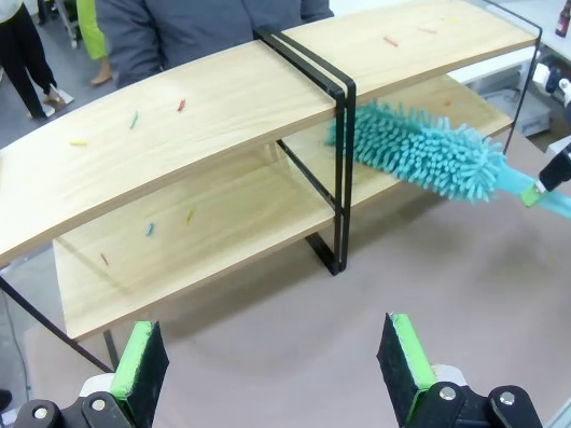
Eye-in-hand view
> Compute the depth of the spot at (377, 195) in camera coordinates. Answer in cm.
55.2 cm
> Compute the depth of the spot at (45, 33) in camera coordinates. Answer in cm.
340.0 cm
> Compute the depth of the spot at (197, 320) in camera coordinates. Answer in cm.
61.4 cm
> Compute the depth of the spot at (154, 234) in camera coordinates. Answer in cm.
53.7 cm
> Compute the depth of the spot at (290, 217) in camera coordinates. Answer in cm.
53.7 cm
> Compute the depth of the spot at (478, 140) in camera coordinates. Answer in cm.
49.1 cm
